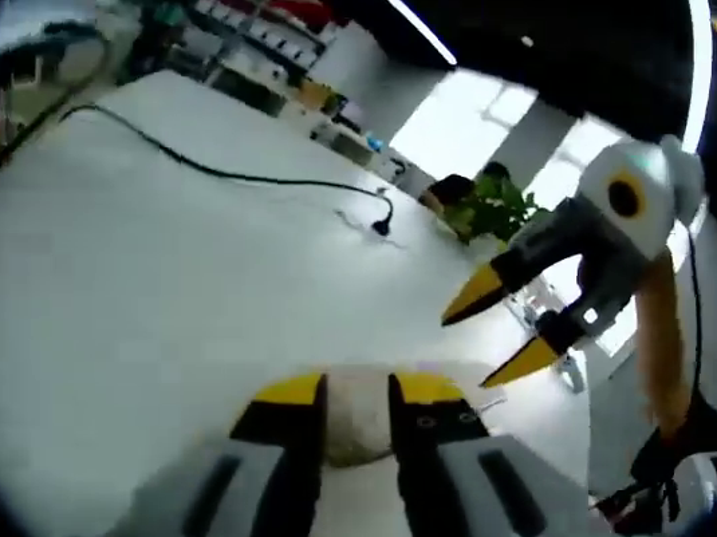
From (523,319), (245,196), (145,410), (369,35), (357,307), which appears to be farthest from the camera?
(369,35)

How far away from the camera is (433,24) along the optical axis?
9.064ft

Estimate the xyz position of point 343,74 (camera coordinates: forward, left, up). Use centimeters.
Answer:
(413.1, 27.0, 343.6)

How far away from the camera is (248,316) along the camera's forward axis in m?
0.12

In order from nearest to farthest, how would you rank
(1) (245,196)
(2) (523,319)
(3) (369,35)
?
(1) (245,196) < (2) (523,319) < (3) (369,35)

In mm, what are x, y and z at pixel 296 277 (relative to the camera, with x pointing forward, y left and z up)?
(172, 38, -6)

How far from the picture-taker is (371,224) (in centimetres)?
37.7

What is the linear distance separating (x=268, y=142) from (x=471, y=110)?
3696 millimetres

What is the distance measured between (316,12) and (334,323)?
5155 millimetres

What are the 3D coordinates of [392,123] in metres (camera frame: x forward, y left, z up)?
(4.081, -0.540, 2.320)

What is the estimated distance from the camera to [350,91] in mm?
4426

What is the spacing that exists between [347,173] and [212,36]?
12.909 ft

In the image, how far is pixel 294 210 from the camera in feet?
0.83

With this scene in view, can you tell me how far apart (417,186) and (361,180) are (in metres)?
2.79

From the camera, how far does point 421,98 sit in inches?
147.42

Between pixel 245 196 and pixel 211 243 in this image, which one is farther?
pixel 245 196

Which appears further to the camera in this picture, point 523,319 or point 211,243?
point 523,319

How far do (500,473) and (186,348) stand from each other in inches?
4.24

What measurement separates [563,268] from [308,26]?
192.27 inches

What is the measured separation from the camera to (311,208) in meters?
0.29

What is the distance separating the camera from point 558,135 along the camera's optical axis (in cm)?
222.3

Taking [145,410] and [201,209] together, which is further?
[201,209]

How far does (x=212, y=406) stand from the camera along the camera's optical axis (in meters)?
0.08
